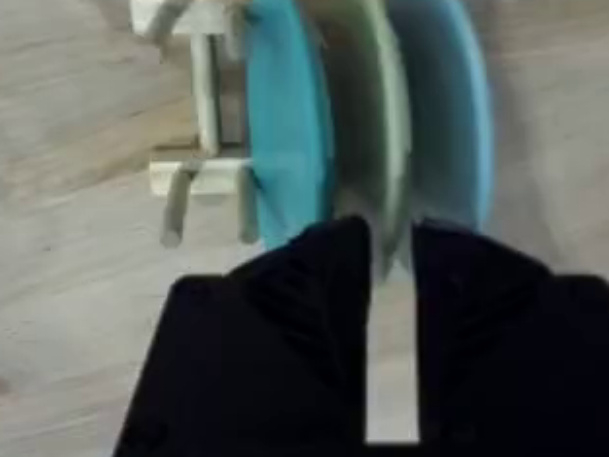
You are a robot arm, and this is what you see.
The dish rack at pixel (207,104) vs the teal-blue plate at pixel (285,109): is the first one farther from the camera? Yes
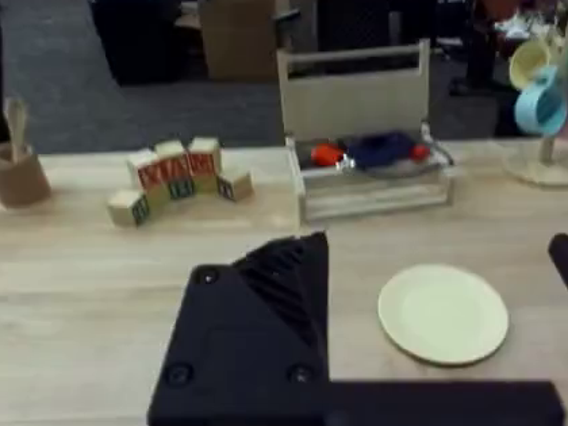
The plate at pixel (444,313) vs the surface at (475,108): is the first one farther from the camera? No
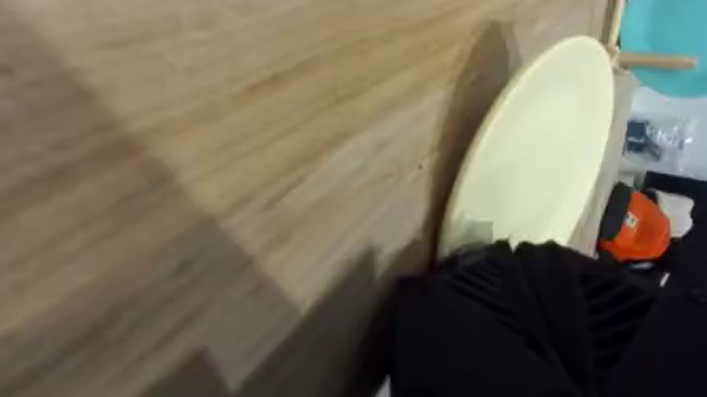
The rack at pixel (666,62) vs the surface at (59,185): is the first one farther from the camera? Yes
